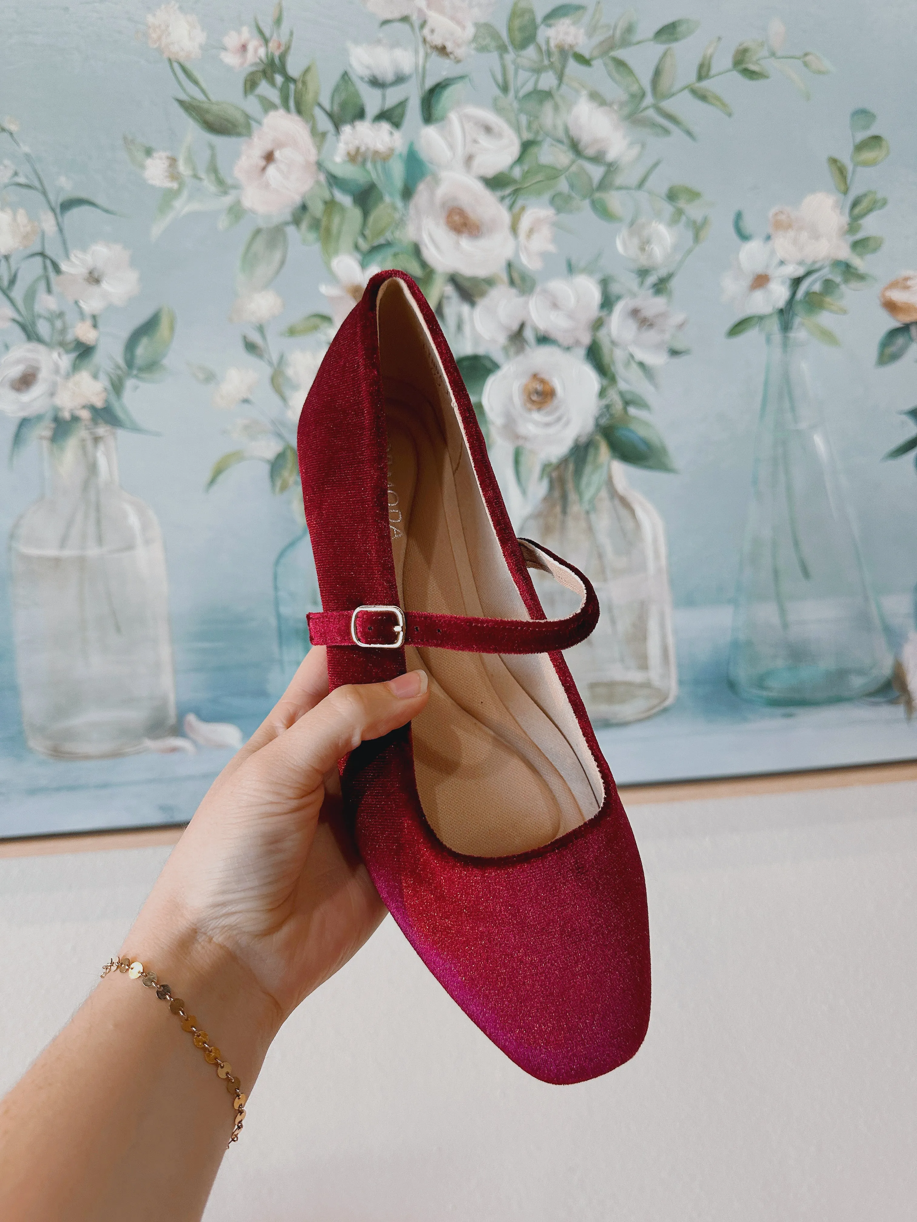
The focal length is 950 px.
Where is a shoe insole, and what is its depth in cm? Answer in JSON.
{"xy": [464, 687], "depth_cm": 32.7}
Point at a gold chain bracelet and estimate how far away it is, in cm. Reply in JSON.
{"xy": [189, 1028], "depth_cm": 24.9}
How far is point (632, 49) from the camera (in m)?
0.414
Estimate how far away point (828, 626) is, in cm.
47.6
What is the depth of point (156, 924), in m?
0.259
